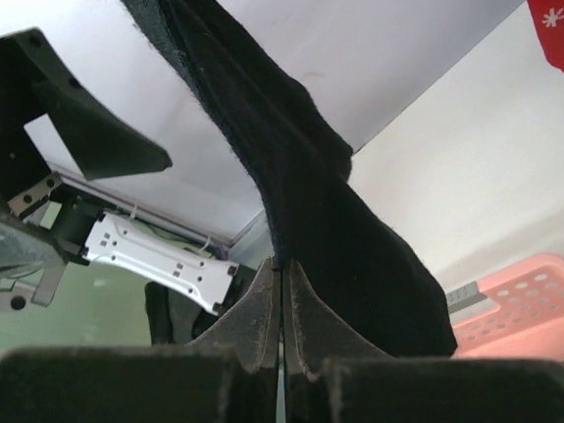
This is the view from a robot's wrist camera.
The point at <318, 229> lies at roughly one hundred fifty-one millimetres from the camera.
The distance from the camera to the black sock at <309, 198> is one hundred forty-eight millimetres.
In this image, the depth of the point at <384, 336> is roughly one hundred seventy-one millimetres.
